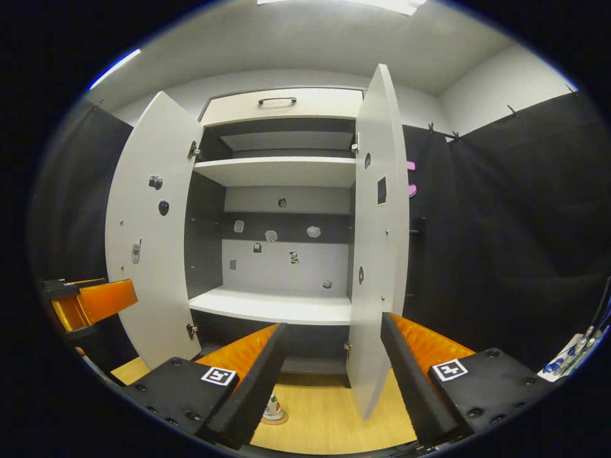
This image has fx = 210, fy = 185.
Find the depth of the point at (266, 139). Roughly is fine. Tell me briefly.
70 cm or so.

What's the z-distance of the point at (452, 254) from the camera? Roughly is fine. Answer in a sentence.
It's 92 cm away.

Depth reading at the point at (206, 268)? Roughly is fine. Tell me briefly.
66 cm.

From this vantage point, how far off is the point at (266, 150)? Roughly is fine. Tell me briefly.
81 cm or so.

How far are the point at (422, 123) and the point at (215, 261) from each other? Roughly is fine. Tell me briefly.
Estimated: 212 cm.

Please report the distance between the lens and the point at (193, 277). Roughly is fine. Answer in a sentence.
It's roughly 56 cm from the lens.

